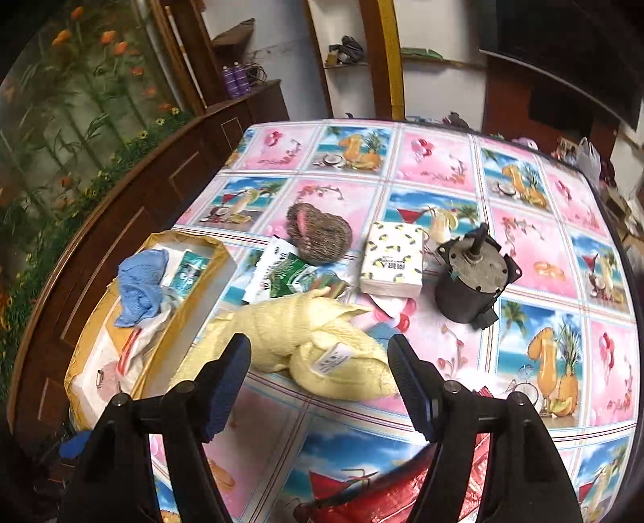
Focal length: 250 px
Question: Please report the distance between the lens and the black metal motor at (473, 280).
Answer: 15.9 cm.

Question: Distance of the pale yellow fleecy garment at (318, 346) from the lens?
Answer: 16.9 cm.

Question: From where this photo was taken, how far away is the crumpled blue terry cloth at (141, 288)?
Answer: 22.5 cm.

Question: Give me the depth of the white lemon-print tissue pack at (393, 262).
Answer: 20.5 cm.

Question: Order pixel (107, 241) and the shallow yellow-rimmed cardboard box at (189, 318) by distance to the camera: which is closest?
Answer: The shallow yellow-rimmed cardboard box at (189, 318).

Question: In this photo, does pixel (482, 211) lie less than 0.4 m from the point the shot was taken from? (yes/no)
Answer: Yes.

